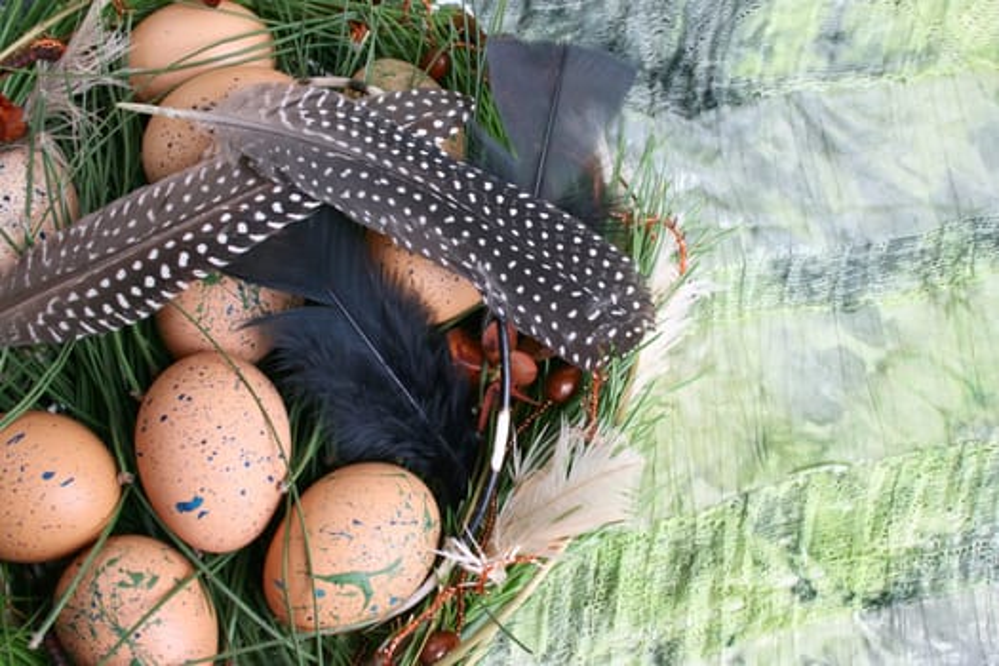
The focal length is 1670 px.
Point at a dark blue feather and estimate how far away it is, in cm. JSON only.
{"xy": [366, 356], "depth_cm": 48.0}
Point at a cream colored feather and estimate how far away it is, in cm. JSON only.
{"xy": [566, 493], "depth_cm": 47.5}
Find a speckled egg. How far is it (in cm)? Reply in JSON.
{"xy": [214, 450], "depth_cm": 44.8}
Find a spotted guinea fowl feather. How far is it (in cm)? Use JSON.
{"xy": [446, 214], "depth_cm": 46.7}
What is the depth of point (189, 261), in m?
0.457
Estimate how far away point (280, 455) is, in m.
0.459
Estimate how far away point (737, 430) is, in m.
0.566
